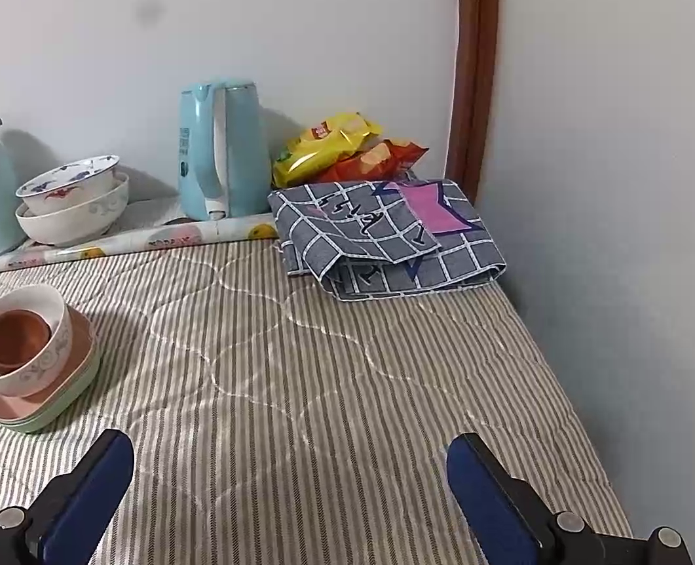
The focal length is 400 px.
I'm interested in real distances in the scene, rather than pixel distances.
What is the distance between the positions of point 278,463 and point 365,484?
7.0cm

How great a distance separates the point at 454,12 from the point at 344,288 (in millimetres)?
550

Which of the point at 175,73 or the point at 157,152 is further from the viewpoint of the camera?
the point at 157,152

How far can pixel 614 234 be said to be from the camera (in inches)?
16.37

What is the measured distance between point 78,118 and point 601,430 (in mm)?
934

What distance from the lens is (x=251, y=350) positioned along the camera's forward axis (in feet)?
1.257

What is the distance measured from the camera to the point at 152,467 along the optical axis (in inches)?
10.54

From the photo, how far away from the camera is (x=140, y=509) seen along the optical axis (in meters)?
0.239

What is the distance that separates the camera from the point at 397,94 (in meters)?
0.666

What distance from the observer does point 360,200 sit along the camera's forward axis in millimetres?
518

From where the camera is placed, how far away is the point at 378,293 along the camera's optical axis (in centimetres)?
45.9

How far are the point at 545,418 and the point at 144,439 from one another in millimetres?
365

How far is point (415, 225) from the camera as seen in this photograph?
19.95 inches

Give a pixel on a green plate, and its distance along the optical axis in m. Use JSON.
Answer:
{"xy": [73, 391], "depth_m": 0.293}

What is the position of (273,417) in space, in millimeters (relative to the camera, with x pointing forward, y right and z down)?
(323, -61, 113)

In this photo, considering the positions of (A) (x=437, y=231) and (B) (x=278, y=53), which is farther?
(B) (x=278, y=53)

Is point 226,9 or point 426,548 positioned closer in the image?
point 426,548

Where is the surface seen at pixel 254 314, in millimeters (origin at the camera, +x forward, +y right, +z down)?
(423, -99, 34)
